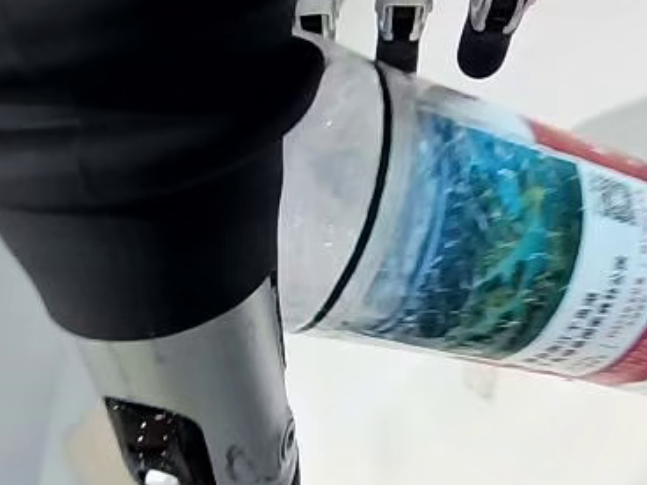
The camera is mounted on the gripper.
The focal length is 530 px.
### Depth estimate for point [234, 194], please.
0.061 m

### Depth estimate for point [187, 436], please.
0.076 m

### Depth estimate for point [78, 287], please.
0.062 m

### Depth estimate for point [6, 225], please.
0.059 m

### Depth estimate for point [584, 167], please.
0.101 m

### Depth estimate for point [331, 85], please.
0.088 m

